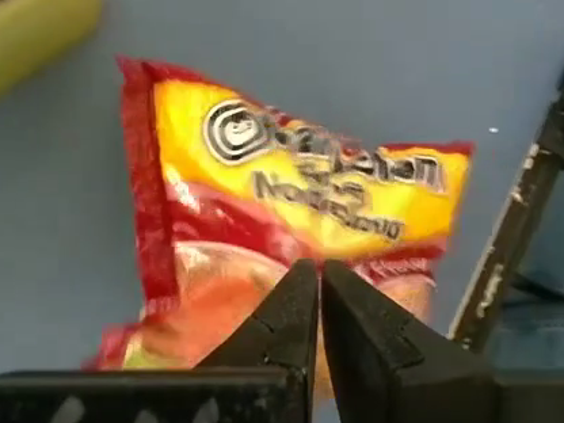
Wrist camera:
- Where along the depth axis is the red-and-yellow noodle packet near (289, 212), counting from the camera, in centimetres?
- It's 13.6 cm away.
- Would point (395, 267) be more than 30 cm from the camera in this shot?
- No.
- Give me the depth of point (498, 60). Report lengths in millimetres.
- 207 mm or so.
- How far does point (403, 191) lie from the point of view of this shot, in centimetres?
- Looks like 14.9 cm.
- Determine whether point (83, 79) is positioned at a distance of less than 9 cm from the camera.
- No.
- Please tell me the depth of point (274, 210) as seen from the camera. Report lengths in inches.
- Its depth is about 5.3 in.
